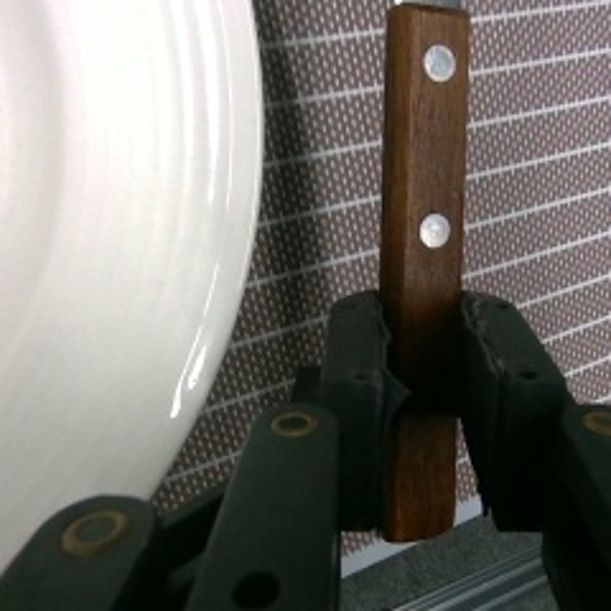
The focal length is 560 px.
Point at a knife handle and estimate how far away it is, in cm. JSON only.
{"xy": [428, 31], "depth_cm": 8.2}
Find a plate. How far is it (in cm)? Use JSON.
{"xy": [49, 120], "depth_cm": 8.9}
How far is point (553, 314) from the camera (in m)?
0.162
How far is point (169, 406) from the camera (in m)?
0.090
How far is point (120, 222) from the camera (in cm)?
9.0
